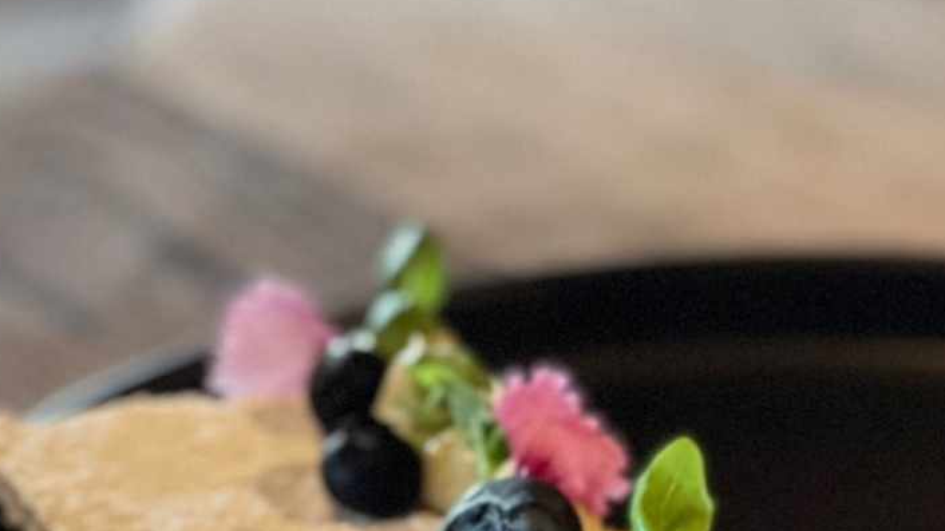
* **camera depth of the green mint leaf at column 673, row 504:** 0.362 meters.
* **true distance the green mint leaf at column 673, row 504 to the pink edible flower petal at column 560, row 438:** 0.031 meters.
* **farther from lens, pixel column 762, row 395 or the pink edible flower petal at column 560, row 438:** Pixel column 762, row 395.
